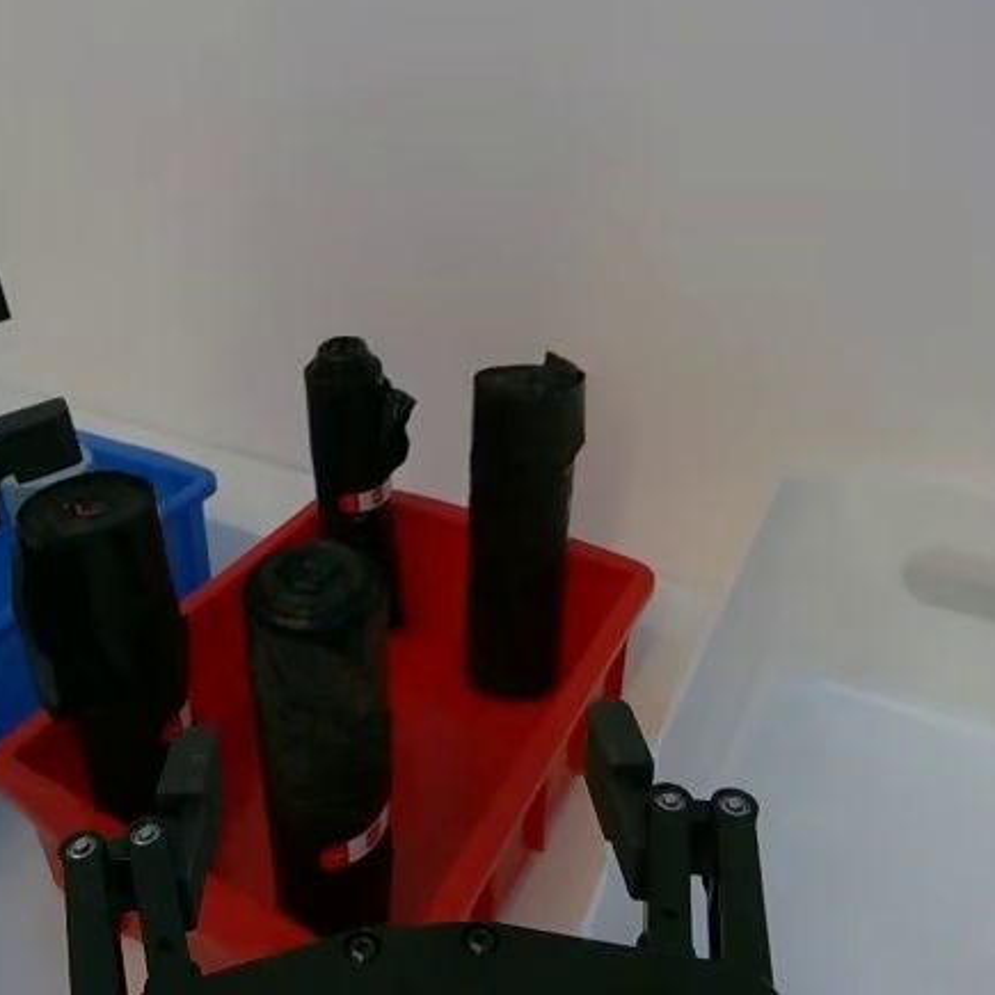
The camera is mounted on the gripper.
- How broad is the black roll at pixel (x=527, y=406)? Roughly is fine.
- 44 millimeters
